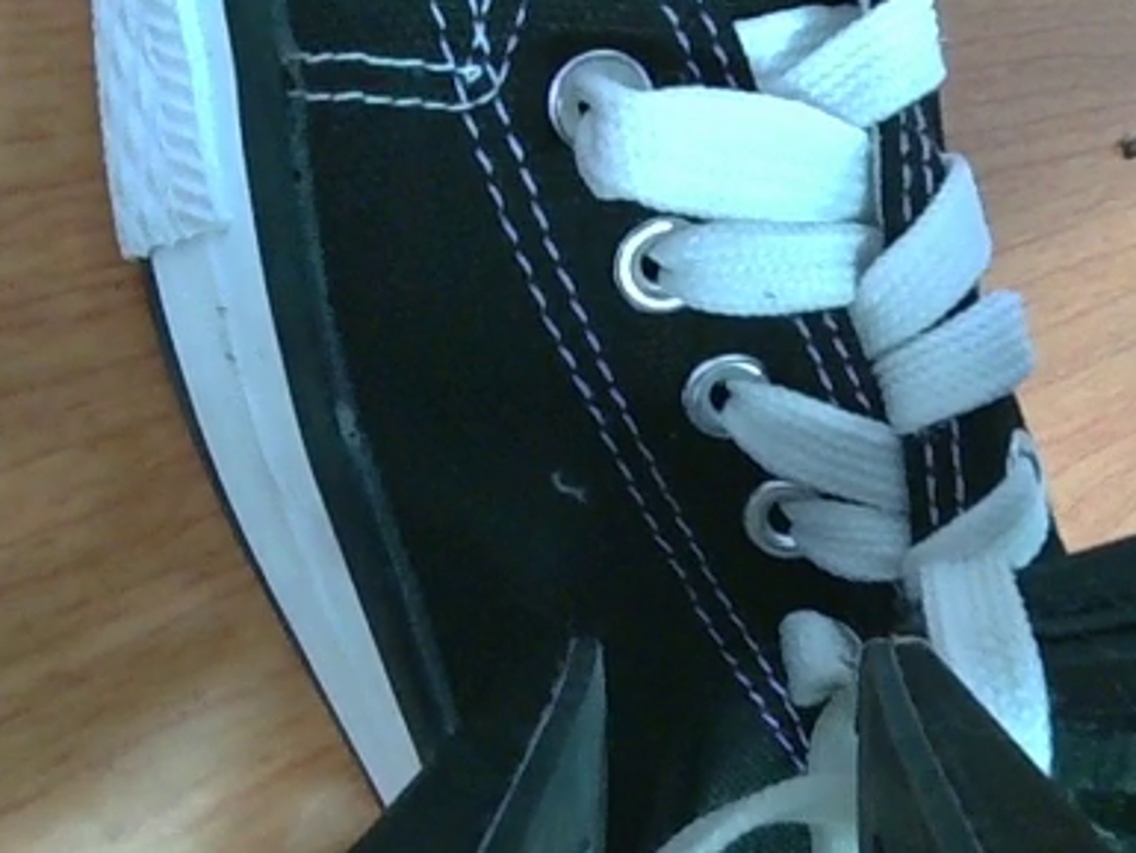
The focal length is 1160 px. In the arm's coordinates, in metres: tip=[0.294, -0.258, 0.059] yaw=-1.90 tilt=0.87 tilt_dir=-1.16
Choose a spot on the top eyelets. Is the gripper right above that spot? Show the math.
Top eyelets: pixel (777, 520)
Going straight down, the gripper lands at: (603, 676)
Gap right in the image ≈ 0.020 m
Gap up in the image ≈ 0.014 m
Image right, in the arm's axes = (cos(yaw), sin(yaw)) = (cos(-1.90), sin(-1.90)) = (-0.323, -0.946)
Image up, in the arm's axes = (-sin(yaw), cos(yaw)) = (0.946, -0.323)
Move = gap right * image right + gap up * image up = 0.020 * (-0.323, -0.946) + 0.014 * (0.946, -0.323) = (0.007, -0.023) m
Goal = tip + move = (0.294, -0.258) + (0.007, -0.023) = (0.301, -0.281) m
Length of the move = sqrt(0.007^2 + (-0.023)^2) = 0.024 m
Lined up (within 0.02 m)? 0.024 >= 0.02, so no
